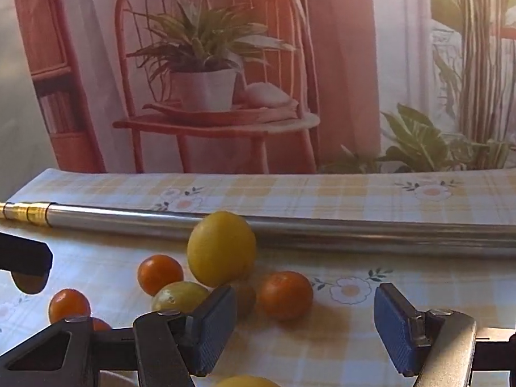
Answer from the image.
**Question:** If x runs from the photo's left edge rightward, is the lemon @ (184, 294)'s x minus the orange @ (284, 294)'s x positive?
A: no
B: yes
**Answer:** A

**Question:** Looking at the front of a transparency of this image, is the lemon @ (184, 294) on the right or left of the orange @ (284, 294)?
A: right
B: left
**Answer:** B

